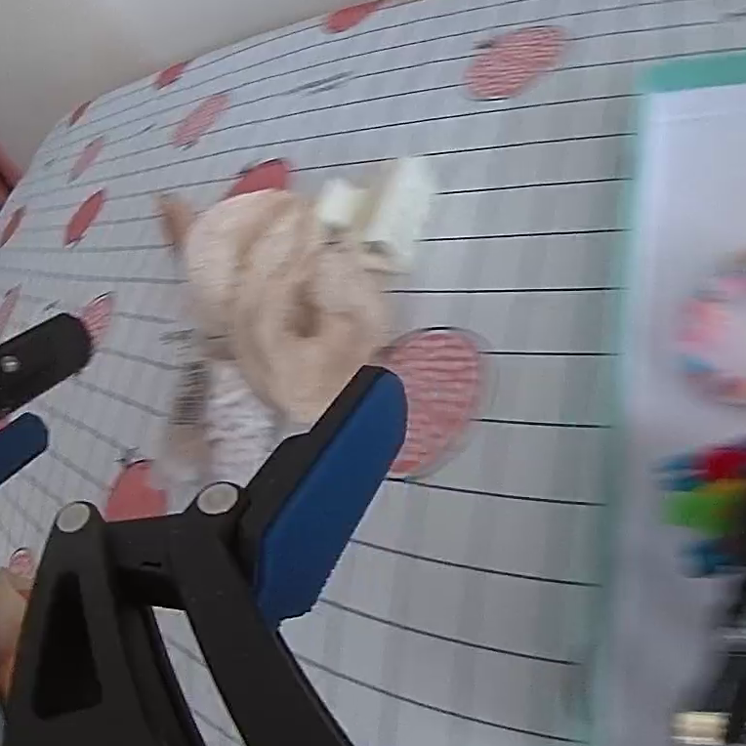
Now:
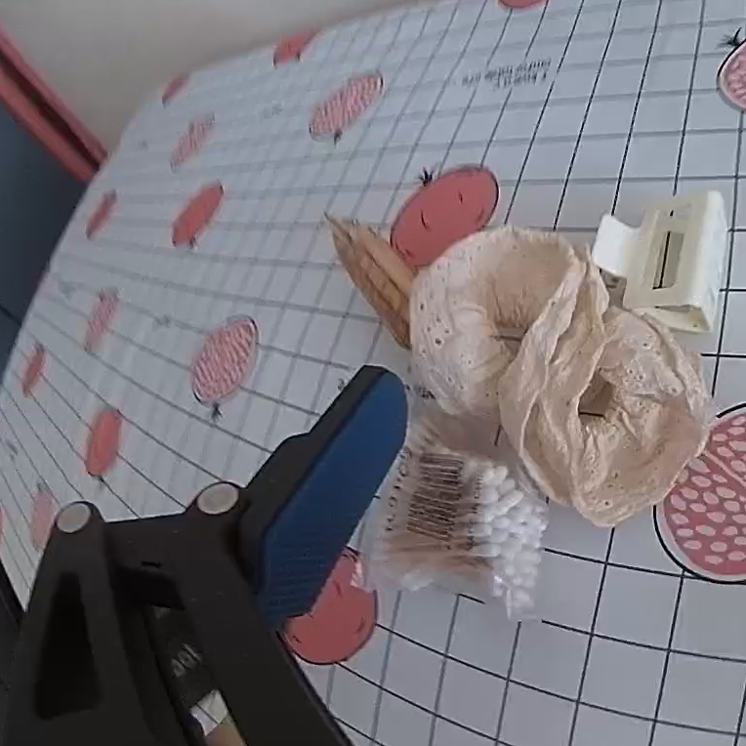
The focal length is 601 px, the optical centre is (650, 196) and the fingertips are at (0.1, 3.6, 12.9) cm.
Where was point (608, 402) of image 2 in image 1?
[318, 323]
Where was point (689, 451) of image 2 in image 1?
[362, 357]
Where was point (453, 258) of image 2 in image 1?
[215, 210]
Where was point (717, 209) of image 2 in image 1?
[416, 170]
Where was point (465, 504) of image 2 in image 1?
[203, 397]
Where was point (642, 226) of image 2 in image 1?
[368, 187]
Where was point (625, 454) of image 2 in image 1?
[328, 367]
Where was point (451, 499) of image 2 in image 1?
[196, 395]
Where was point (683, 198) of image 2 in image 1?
[393, 162]
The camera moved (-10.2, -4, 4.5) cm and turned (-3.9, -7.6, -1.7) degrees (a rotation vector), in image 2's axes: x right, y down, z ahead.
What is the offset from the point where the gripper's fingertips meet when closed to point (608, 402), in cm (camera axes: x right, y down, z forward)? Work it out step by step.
Match in image 1: (318, 323)
Lens distortion: too large to triangulate
Depth by eye ≈ 21.1 cm
Right of the camera ≈ -1.5 cm
Down from the camera ≈ 7.6 cm
Offset = (right, down, depth) - fingertips = (-1.5, 7.6, 21.1) - (0.1, 3.6, 12.9) = (-1.6, 4.0, 8.2) cm
If I closed now, would that point be between the fingertips? no
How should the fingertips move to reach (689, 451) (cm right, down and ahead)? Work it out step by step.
Match in image 1: (362, 357)
Lens distortion: too large to triangulate
Depth by eye ≈ 19.2 cm
Right of the camera ≈ 1.3 cm
Down from the camera ≈ 8.7 cm
Offset = (right, down, depth) - fingertips = (1.3, 8.7, 19.2) - (0.1, 3.6, 12.9) = (1.2, 5.1, 6.3) cm
If I closed now, would that point be between the fingertips? no
